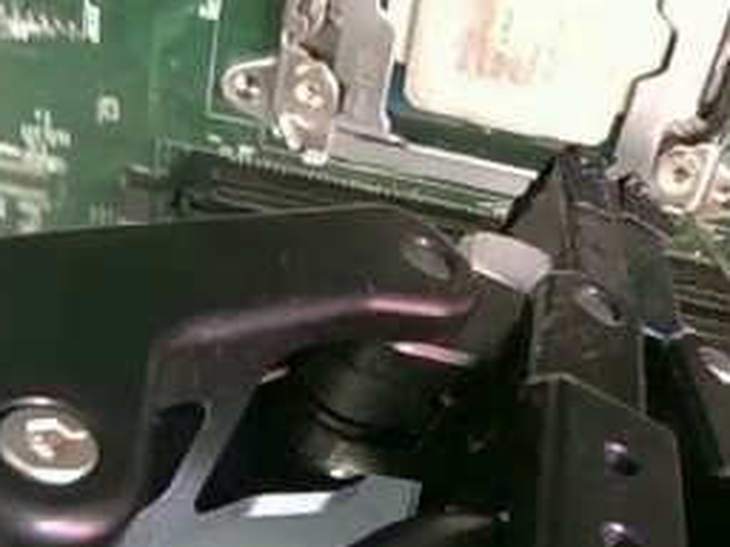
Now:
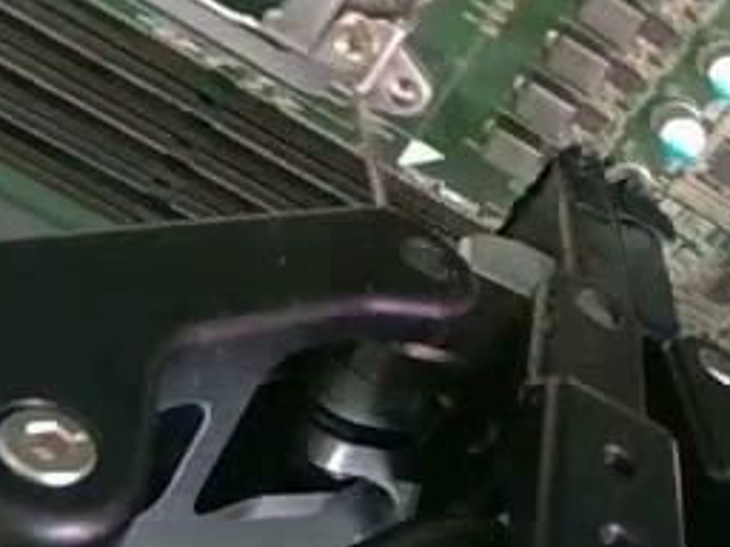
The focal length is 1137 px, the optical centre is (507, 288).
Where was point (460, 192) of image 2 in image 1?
out of view
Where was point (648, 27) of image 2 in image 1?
out of view
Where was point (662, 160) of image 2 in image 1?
out of view
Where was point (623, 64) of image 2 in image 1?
out of view
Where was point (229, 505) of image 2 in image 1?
on the gripper
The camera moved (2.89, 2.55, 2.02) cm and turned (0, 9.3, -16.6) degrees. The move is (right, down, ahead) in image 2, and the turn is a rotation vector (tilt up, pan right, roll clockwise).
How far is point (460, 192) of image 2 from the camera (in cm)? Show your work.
Same point in image 1: out of view, so can't triangulate
Depth ≈ 21.6 cm
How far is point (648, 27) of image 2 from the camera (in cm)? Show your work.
Same point in image 1: out of view, so can't triangulate
Depth ≈ 19.5 cm
